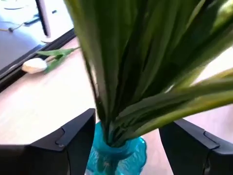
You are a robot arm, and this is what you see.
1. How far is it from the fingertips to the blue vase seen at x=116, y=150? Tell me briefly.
The separation between the fingertips and the blue vase seen at x=116, y=150 measures 23 mm.
